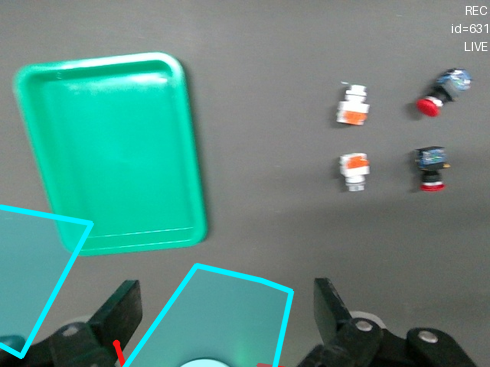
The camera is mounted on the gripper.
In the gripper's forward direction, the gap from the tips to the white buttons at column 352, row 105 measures 33.3 cm.
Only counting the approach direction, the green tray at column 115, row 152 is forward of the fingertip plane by 36.6 cm.
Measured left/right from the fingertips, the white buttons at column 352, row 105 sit 18.1 cm to the right.
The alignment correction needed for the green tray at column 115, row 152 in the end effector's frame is 22.3 cm to the left and 9.1 cm up.
